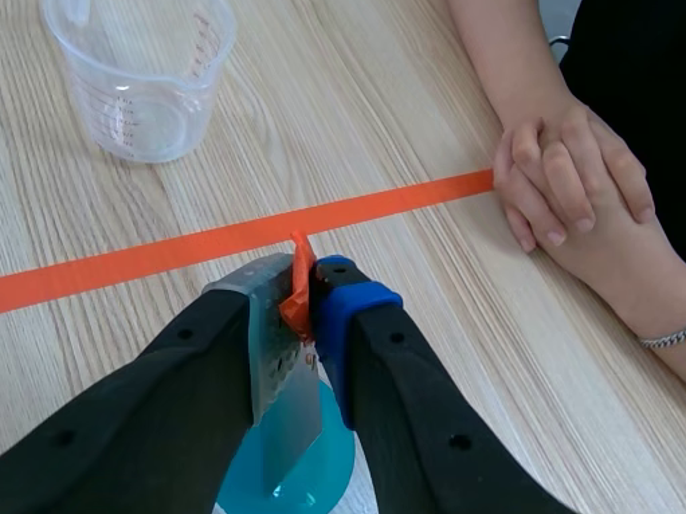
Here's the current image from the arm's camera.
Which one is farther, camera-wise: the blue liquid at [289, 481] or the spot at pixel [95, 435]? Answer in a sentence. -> Of the two, the blue liquid at [289, 481] and the spot at pixel [95, 435], the farther is the blue liquid at [289, 481].
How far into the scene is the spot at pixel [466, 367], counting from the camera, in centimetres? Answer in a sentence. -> The spot at pixel [466, 367] lies at roughly 34.0cm from the camera.
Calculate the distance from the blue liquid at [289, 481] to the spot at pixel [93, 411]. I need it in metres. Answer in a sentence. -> distance from the blue liquid at [289, 481] to the spot at pixel [93, 411] is roughly 0.200m
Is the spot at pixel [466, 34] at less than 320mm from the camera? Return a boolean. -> False
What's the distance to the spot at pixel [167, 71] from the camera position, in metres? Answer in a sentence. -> The distance between the lens and the spot at pixel [167, 71] is 0.357m.
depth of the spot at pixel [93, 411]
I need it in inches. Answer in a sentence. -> From where the picture was taken, the spot at pixel [93, 411] is about 2.7in away.
